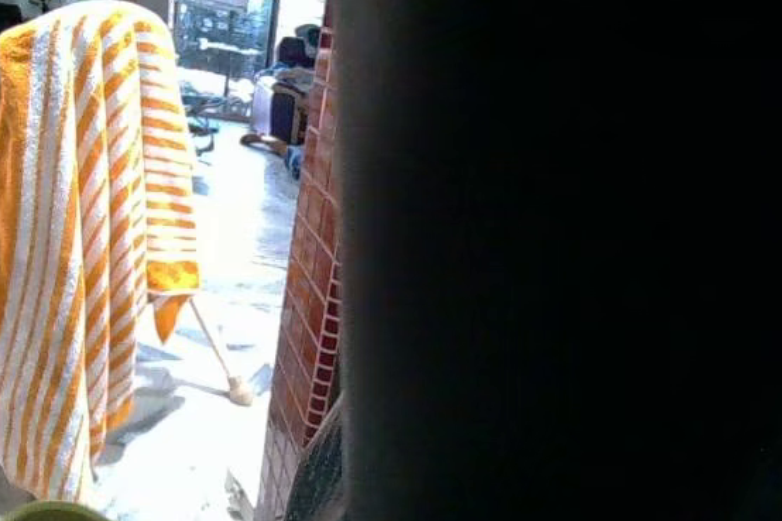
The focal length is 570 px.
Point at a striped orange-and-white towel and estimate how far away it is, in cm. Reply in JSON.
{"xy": [82, 223], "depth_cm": 87.3}
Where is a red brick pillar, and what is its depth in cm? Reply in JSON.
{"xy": [308, 252], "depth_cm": 60.4}
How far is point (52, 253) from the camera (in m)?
0.855
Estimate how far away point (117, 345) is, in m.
1.013
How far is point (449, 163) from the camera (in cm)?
5.6
